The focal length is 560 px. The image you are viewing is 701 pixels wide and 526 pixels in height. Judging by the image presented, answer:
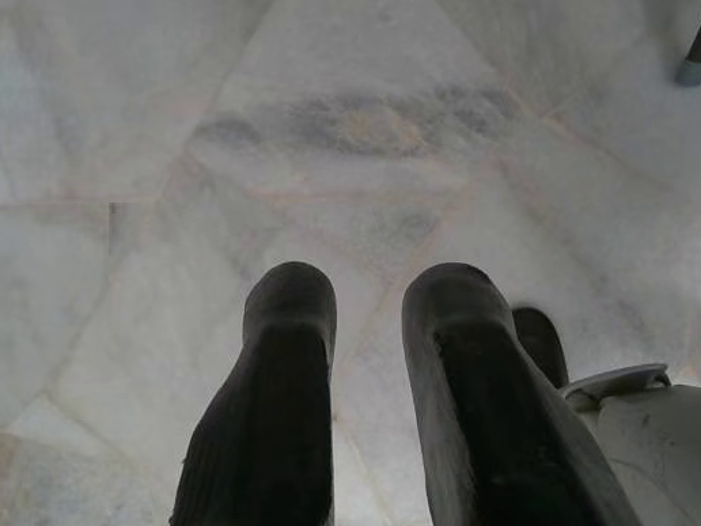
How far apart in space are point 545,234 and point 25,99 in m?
0.627

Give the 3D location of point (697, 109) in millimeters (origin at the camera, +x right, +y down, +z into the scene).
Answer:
(338, -150, 552)

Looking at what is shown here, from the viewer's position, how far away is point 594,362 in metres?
0.567

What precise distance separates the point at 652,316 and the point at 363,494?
1.151 ft

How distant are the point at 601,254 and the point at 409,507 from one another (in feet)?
1.086

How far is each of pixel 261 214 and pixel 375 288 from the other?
15.2 centimetres

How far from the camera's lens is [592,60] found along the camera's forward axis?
564 mm

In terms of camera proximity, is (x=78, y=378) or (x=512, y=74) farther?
(x=78, y=378)

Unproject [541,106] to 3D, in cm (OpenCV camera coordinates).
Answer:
(19.4, -15.9, 57.2)

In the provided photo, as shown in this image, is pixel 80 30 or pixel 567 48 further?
pixel 80 30

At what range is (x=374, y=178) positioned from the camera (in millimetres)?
596

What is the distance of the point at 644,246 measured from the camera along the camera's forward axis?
1.841 feet

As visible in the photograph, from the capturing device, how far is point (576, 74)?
0.567m

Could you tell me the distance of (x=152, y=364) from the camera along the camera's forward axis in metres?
0.641

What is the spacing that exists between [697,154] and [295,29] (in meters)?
0.430

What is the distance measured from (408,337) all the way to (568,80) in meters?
0.554

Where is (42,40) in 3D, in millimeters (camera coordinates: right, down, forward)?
(-374, -271, 659)

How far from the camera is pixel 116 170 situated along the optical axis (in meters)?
0.645

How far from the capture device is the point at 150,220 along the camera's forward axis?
639 millimetres

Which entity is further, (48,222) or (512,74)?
(48,222)

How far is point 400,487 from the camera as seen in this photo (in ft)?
1.952
